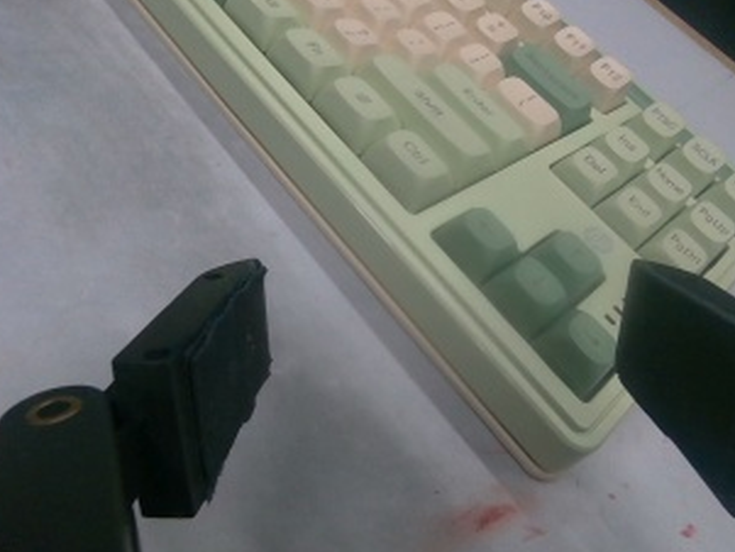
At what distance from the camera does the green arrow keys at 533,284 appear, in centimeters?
13.1 cm
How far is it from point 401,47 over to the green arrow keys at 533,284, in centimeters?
9.4 cm
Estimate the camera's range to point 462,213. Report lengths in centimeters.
14.2 cm
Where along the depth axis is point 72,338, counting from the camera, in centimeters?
12.0 cm
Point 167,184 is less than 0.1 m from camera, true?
no
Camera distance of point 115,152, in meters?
0.151 m
